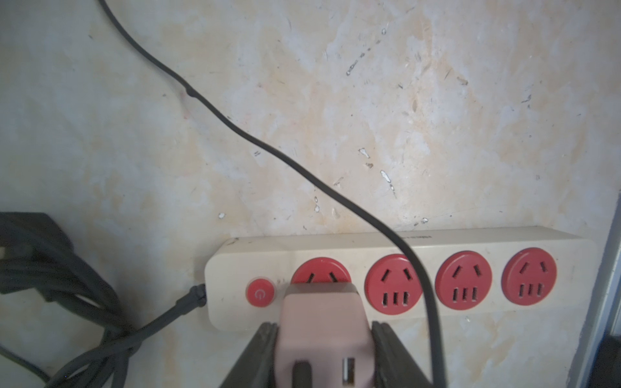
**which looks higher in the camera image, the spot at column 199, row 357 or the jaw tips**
In the camera image, the jaw tips appear higher than the spot at column 199, row 357.

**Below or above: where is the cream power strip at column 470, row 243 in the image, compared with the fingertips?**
In the image, the cream power strip at column 470, row 243 is above the fingertips.

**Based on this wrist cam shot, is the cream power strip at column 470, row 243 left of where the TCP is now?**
no

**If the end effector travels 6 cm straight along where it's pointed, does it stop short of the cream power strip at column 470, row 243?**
no

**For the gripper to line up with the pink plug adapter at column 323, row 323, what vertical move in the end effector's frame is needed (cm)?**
Offset is 1.2 cm up.

